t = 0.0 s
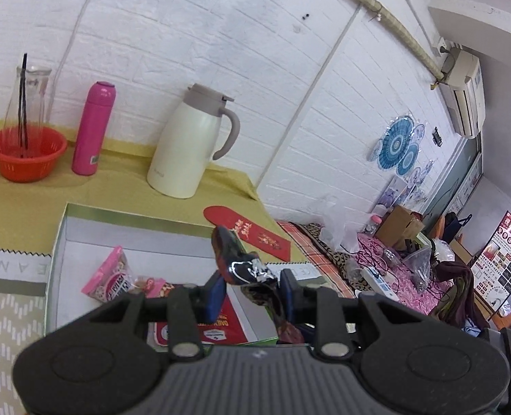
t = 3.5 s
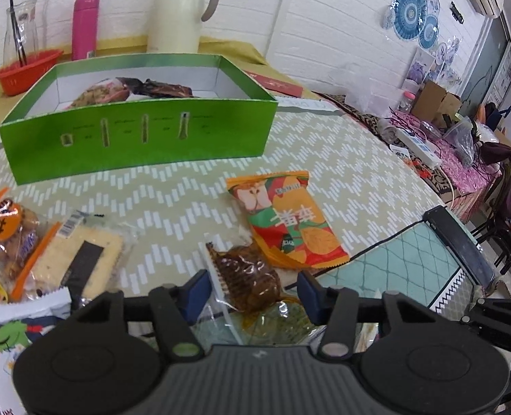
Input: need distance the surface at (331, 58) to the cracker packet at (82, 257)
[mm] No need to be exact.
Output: That's roughly 988 mm.
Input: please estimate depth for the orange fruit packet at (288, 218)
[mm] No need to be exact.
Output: 192 mm from the camera.
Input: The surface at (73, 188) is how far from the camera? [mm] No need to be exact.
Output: 187 mm from the camera.
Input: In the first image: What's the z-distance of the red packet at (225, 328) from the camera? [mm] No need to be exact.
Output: I'd say 313 mm.
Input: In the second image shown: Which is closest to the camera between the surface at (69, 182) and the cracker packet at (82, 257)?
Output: Pretty sure it's the cracker packet at (82, 257).
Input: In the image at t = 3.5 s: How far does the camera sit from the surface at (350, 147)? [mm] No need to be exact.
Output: 363 mm from the camera.
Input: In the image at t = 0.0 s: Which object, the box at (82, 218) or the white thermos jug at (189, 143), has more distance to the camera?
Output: The white thermos jug sits farther back.
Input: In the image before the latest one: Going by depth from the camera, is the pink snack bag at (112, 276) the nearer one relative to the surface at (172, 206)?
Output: yes
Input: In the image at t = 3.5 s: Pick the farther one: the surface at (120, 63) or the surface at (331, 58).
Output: The surface at (331, 58) lies farther out.
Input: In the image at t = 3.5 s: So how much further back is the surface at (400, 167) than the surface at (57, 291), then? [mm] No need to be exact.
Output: I'd say 259 mm.
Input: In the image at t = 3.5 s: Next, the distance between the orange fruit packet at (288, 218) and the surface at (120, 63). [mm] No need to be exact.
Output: I get 338 mm.
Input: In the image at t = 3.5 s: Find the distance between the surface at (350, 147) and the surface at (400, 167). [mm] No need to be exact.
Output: 98 mm
